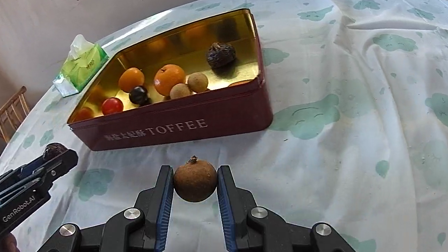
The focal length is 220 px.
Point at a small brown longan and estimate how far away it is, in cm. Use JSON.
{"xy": [195, 183], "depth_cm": 10.8}
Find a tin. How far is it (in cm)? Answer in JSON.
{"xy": [178, 131], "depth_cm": 19.8}
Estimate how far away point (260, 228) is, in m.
0.069
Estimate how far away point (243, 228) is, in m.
0.070
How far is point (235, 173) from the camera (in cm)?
16.0
